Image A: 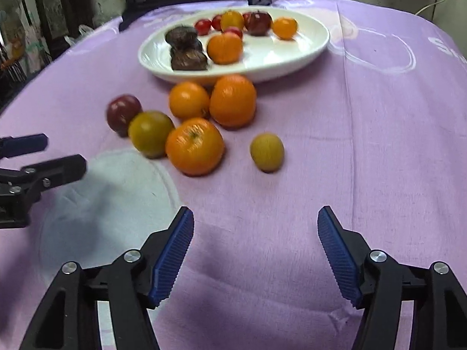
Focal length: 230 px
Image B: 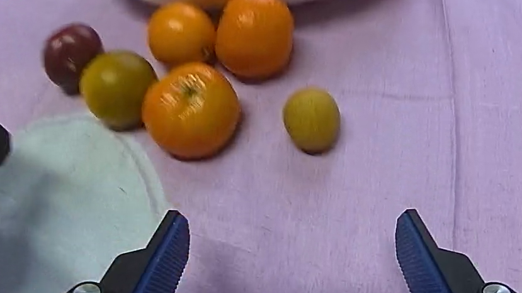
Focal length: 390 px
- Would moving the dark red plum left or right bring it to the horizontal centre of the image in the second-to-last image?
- right
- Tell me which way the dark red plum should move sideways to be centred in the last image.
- right
